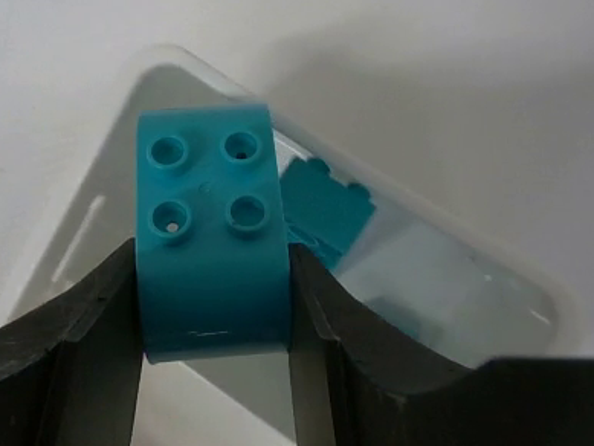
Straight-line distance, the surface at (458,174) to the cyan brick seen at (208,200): 0.143 m.
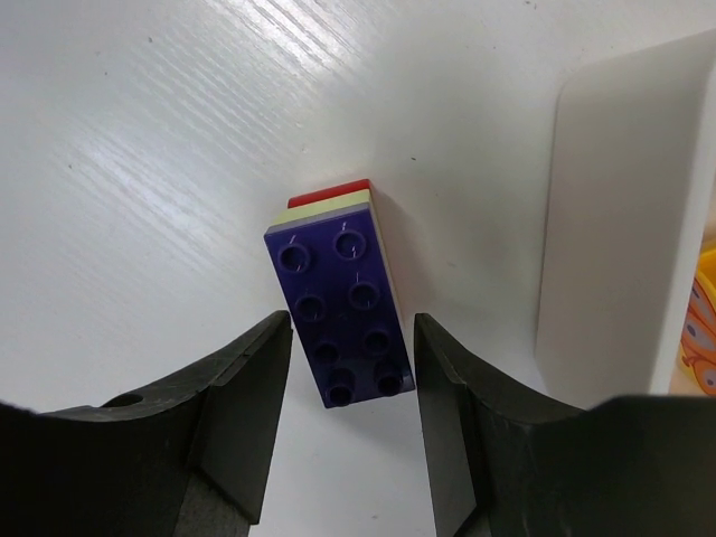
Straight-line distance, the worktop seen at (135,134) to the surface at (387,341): 0.118 m.
